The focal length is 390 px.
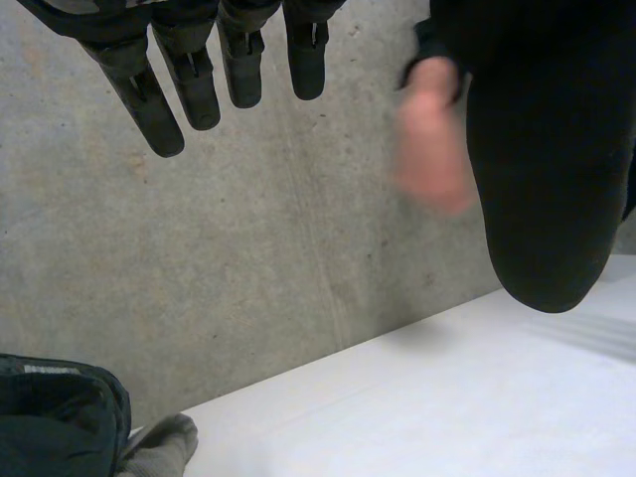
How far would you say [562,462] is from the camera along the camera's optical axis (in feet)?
1.06

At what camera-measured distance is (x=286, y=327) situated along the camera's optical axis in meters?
0.69

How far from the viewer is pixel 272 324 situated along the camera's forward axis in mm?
684

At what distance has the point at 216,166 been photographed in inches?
25.66

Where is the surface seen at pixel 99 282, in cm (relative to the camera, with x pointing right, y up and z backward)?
(-33.9, -6.3, -60.0)

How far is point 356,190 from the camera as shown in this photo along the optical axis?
2.397 ft

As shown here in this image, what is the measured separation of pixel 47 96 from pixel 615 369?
83.3cm

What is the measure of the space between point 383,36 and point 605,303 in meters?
0.61

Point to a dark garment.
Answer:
[55, 423]

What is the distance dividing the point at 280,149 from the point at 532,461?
55.8 cm

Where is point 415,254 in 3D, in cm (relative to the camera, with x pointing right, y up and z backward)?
(19.1, -2.6, -77.1)

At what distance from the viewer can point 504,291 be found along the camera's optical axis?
31.70 inches

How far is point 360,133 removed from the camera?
2.399 feet

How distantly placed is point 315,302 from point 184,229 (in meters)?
0.26

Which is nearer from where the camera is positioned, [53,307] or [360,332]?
[53,307]

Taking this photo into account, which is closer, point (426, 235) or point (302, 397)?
point (302, 397)

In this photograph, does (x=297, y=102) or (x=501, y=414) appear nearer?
(x=501, y=414)

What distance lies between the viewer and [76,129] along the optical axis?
1.928 ft
